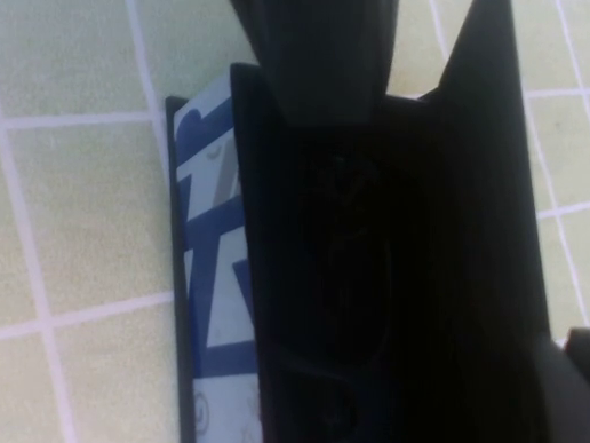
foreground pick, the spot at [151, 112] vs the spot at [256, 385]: the spot at [256, 385]
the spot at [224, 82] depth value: 0.160m
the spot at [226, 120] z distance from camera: 0.157m
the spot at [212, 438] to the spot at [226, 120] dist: 0.073m
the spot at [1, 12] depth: 0.174m
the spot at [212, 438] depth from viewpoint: 0.159m
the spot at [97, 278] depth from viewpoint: 0.170m
